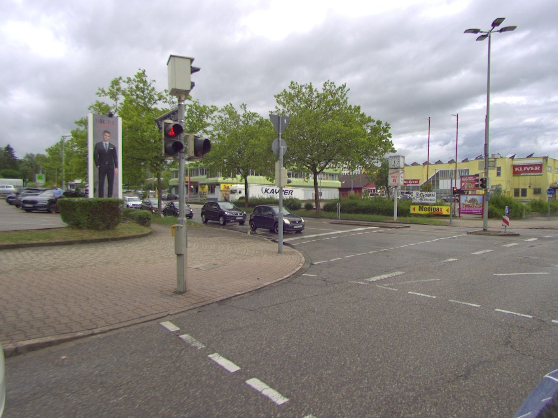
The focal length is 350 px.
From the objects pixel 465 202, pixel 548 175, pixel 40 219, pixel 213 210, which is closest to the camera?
pixel 40 219

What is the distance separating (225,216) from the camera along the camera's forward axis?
23691mm

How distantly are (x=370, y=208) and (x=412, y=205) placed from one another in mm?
3898

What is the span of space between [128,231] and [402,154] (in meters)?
22.6

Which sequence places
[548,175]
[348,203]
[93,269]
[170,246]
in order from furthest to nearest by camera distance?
[548,175], [348,203], [170,246], [93,269]

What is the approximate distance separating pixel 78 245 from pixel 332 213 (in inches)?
992

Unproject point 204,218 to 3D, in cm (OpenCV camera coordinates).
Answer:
(-560, 66, 2599)

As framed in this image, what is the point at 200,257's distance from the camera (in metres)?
9.63

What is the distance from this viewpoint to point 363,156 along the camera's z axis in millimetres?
29655

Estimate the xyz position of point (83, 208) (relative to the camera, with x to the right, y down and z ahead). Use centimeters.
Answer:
(-650, -3, 1151)

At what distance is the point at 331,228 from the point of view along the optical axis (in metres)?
20.4

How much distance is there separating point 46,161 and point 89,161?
56458 millimetres

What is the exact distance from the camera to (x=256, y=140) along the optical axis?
37.0m

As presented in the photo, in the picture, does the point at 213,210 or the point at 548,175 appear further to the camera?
the point at 548,175

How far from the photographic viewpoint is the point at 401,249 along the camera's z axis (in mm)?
12063

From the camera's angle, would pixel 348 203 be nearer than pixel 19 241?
No

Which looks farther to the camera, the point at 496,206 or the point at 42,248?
the point at 496,206

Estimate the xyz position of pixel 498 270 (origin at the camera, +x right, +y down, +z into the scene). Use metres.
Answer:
(5.20, 1.41, 8.22)

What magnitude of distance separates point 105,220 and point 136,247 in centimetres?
254

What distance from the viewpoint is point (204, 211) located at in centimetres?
2567

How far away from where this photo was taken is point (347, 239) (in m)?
15.9

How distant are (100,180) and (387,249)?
14454 millimetres

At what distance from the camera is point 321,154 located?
28.8 metres
